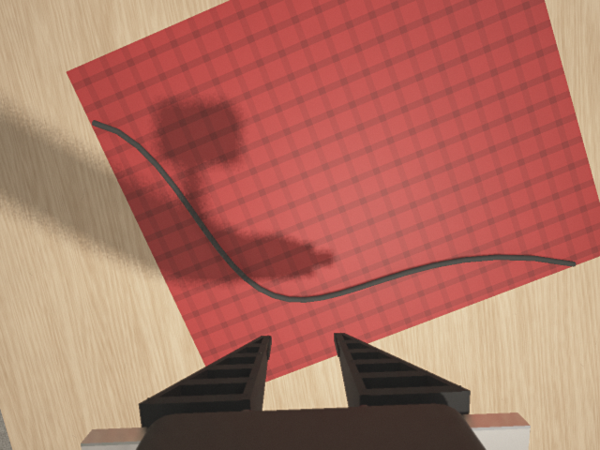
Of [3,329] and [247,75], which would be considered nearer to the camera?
[247,75]

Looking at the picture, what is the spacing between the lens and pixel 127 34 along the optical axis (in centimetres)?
22.9

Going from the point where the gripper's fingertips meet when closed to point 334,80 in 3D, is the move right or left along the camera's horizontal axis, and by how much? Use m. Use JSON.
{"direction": "right", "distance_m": 0.026}

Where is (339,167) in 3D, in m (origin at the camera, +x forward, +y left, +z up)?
(0.241, -0.033, 0.047)

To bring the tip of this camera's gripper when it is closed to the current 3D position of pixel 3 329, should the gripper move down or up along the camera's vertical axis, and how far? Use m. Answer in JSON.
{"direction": "down", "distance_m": 0.034}

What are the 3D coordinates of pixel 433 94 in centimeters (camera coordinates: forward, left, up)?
(23.5, -10.6, 10.4)

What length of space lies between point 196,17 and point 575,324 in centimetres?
40.8

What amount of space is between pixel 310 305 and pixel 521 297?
0.184 metres

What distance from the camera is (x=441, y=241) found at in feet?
0.818

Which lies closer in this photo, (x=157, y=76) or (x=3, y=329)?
(x=157, y=76)

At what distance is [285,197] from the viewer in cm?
24.4

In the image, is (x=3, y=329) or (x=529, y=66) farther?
(x=3, y=329)

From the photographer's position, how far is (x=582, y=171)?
0.243 meters

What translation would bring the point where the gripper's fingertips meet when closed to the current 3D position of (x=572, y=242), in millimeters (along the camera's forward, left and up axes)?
(100, -230, 43)

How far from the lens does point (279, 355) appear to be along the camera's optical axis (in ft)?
0.858

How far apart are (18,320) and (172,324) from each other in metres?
0.134

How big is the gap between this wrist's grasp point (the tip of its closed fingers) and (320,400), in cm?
15.7

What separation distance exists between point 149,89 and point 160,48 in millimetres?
32

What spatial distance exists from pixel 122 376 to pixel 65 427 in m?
0.075

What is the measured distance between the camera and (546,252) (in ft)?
0.824

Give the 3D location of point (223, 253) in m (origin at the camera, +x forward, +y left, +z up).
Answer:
(0.245, 0.064, -0.024)

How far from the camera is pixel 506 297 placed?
0.842 feet

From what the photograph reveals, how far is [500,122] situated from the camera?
0.238 metres

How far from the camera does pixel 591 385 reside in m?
0.267

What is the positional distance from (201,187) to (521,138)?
0.264 meters
